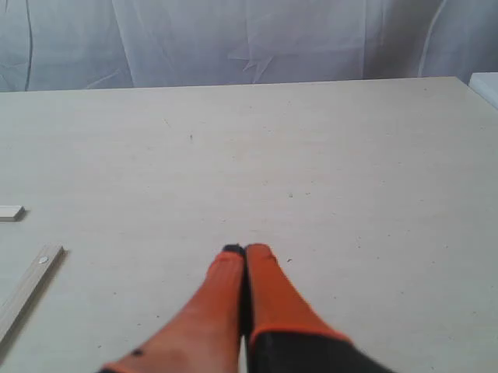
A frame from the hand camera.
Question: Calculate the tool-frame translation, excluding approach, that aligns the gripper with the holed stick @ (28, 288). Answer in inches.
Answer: 7.2 to the left and 5.4 down

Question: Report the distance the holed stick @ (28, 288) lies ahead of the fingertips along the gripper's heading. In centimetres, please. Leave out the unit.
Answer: 17.3

